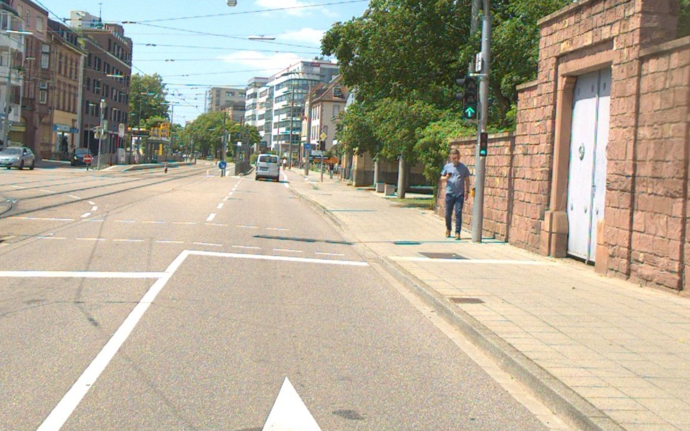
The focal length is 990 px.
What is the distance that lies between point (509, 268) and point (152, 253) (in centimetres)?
507

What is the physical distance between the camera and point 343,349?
311 inches

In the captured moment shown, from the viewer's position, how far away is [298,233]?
20.0m

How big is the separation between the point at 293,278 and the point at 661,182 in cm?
466

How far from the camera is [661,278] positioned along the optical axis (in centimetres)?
1215

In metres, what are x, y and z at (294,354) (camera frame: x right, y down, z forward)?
(-0.39, 1.02, 7.65)

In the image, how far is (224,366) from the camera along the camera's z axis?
7139 millimetres

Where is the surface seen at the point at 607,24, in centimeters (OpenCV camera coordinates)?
(374, -260, 1414)

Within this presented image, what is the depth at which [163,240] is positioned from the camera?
16344 mm

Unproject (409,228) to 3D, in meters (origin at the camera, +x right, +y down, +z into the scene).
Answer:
(1.46, 0.28, 22.53)

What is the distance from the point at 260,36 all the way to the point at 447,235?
1713 inches

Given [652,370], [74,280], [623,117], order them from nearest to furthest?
[652,370]
[74,280]
[623,117]

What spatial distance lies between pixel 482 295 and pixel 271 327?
2.85m

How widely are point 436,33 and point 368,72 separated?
423cm

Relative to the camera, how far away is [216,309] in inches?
375

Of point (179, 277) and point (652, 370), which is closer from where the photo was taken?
point (652, 370)

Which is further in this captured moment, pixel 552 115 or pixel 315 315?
pixel 552 115

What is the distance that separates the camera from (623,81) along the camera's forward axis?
13.6m

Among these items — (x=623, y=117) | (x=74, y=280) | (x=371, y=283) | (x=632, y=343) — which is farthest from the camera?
(x=623, y=117)

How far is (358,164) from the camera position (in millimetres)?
63858

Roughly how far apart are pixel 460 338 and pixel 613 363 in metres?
1.71

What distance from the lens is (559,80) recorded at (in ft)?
55.0
